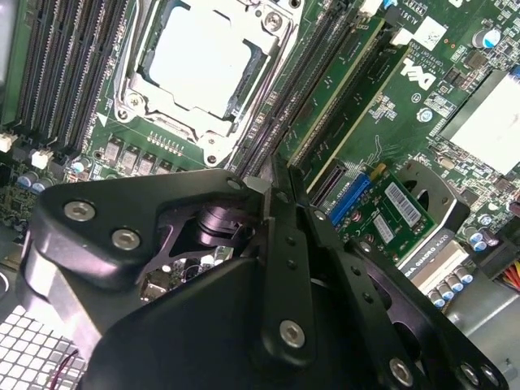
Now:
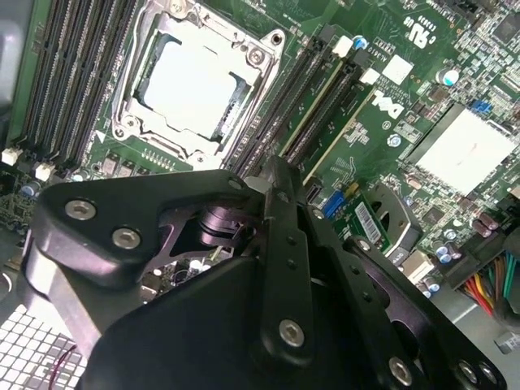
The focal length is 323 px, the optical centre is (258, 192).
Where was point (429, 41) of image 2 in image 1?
[465, 0]
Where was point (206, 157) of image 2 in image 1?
[218, 138]
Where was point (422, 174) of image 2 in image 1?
[454, 152]
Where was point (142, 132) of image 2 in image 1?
[148, 113]
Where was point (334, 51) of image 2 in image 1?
[361, 11]
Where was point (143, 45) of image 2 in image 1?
[147, 13]
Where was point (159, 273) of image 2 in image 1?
[168, 269]
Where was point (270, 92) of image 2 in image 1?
[288, 63]
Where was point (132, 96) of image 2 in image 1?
[136, 71]
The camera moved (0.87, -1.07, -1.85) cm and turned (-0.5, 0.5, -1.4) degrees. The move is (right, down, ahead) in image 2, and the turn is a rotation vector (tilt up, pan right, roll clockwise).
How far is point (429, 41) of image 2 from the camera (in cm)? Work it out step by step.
Match in image 1: (465, 0)
Lens distortion: small
Without the rotation = (465, 0) rotated by (0.5, -0.5, 1.4) degrees = (467, 2)
Disparity in y = 2 − 41 = -39 px
Pixels from centre = 2 − 192 = -190 px
Depth = (focal length × move down − pixels from centre × move ahead) / disparity = (323 × (-1.07) − (-190) × (-1.85)) / (-39) = (-345.61 − 351.5) / (-39) = -697.11 / (-39) = 17.9 cm
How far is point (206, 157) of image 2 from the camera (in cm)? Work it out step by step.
Match in image 1: (218, 138)
Lens distortion: small
Without the rotation = (218, 138) rotated by (0.5, -0.5, 1.4) degrees = (216, 134)
Disparity in y = 134 − 157 = -23 px
Pixels from centre = 134 − 192 = -58 px
Depth = (focal length × move down − pixels from centre × move ahead) / disparity = (323 × (-1.07) − (-58) × (-1.85)) / (-23) = (-345.61 − 107.3) / (-23) = -452.91 / (-23) = 19.7 cm
